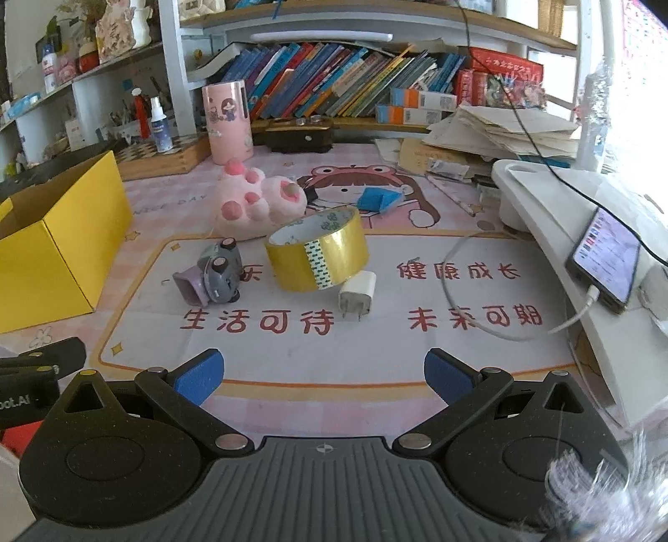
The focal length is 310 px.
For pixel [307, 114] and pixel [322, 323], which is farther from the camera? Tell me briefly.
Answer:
Comparing how far pixel [307, 114] and pixel [322, 323] are from the camera, the farther is pixel [307, 114].
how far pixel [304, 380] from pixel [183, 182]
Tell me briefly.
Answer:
Measured point to point, pixel [304, 380] and pixel [183, 182] are 44.7 centimetres apart.
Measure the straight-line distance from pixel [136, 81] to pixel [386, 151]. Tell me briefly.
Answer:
The actual distance between pixel [136, 81] and pixel [386, 151] is close to 89.2 centimetres.
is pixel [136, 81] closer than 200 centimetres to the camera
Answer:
Yep.
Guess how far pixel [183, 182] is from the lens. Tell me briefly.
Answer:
Pixel [183, 182] sits 50.3 centimetres from the camera.
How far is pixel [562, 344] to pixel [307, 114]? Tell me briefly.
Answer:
Taking depth into account, pixel [562, 344] and pixel [307, 114] are 68.3 centimetres apart.
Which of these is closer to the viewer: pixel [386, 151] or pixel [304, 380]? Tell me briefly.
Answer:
Of pixel [304, 380] and pixel [386, 151], the one nearer the lens is pixel [304, 380].
